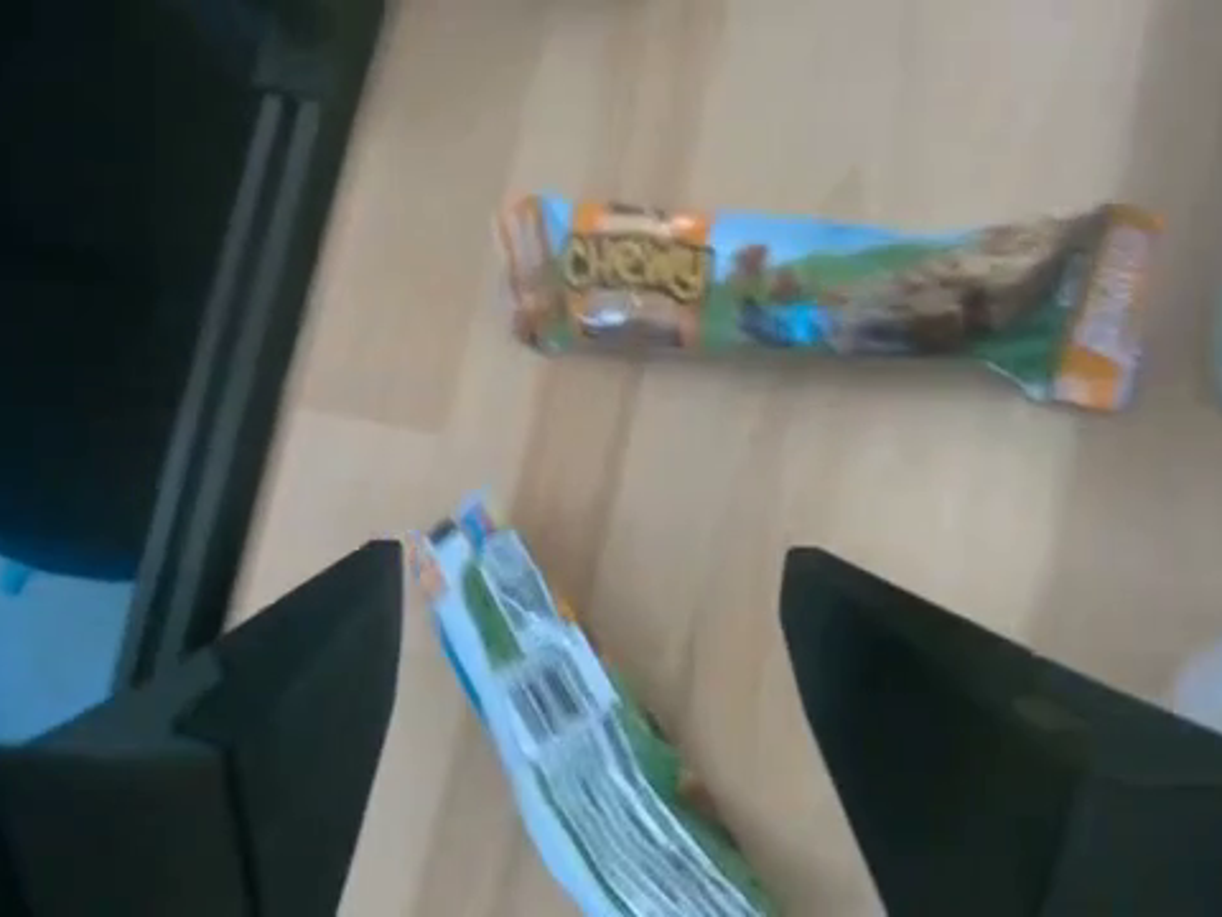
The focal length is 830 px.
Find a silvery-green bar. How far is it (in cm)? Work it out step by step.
Position in the image: (561, 727)
Endpoints: (510, 780), (631, 700)
Apparent span = √((631 − 510)² + (780 − 700)²) = 145 px
Actual span ≈ 3.1 cm
Distance = focal length × actual span ÷ apparent span = 830 × 3.1 ÷ 145 = 17.7 cm
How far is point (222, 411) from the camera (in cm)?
22.3
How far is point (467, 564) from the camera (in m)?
0.18
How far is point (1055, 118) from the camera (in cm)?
18.2
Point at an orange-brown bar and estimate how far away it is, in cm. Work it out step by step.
Position in the image: (826, 281)
Endpoints: (512, 300), (1133, 308)
Apparent span = √((1133 − 512)² + (308 − 300)²) = 621 px
Actual span ≈ 12.6 cm
Distance = focal length × actual span ÷ apparent span = 830 × 12.6 ÷ 621 = 16.8 cm
